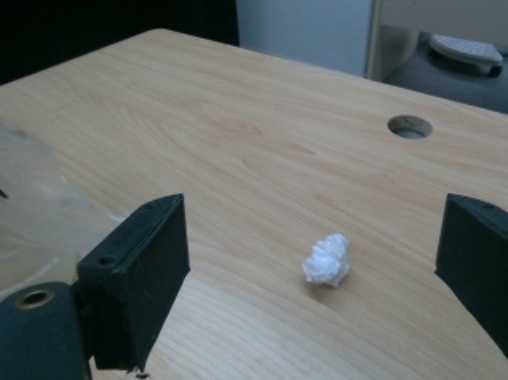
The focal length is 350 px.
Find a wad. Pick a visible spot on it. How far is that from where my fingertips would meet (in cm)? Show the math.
Where the fingertips would meet: pixel (311, 211), depth: about 11.2 cm
Wad: pixel (326, 261), depth: about 23.2 cm
Forward = object depth - fingertip depth = 23.2 - 11.2 = 12.0 cm
Right of the fingertips: about 2.0 cm
Down from the fingertips: about 4.0 cm
Straight-line distance = sqrt(forward^2 + right^2 + down^2) = sqrt(12.0^2 + 2.0^2 + 4.0^2) = 12.8 cm
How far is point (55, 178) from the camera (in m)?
0.251
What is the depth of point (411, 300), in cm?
23.9
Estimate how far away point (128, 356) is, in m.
0.066
